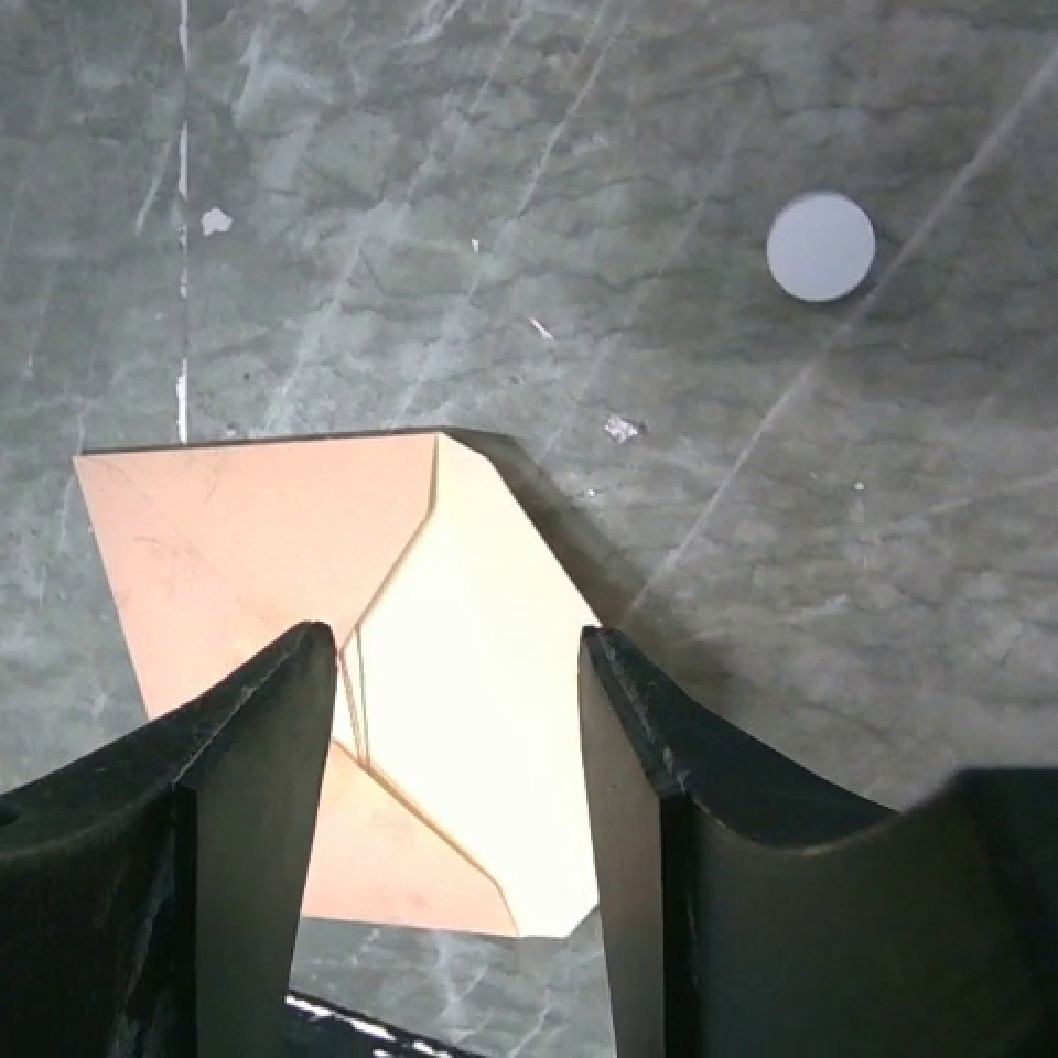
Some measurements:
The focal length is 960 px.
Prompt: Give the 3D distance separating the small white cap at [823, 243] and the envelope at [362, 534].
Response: 13.4 cm.

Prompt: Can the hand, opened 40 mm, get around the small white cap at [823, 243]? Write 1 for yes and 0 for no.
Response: 1

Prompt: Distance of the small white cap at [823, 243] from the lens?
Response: 18.2 cm.

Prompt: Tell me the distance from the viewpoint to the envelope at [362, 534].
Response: 25.4 cm.

